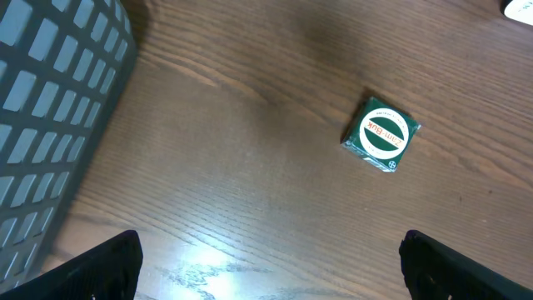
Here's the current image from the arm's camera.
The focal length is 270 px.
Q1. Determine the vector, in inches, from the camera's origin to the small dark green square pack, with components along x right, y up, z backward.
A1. [4.9, 0.7, -11.7]

